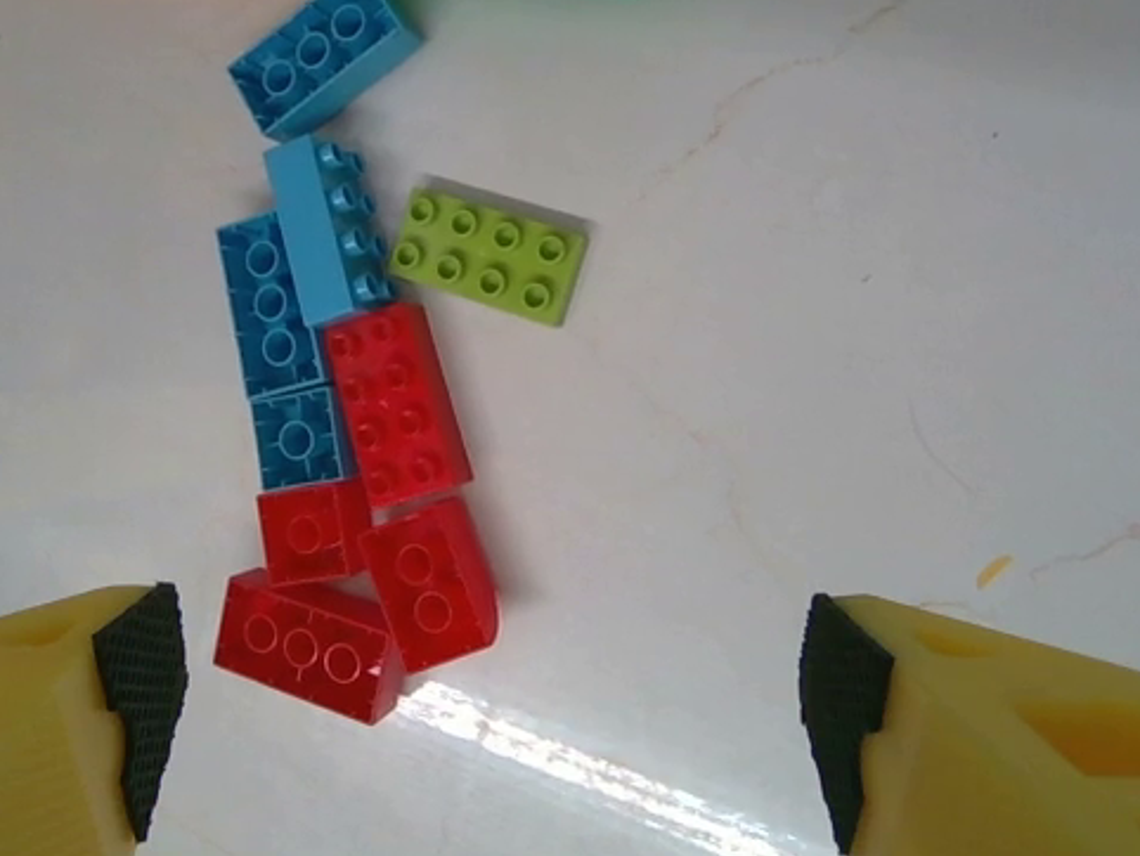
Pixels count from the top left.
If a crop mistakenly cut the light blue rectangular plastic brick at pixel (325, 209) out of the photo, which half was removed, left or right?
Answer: left
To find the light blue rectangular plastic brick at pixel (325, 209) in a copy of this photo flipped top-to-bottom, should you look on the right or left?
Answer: left
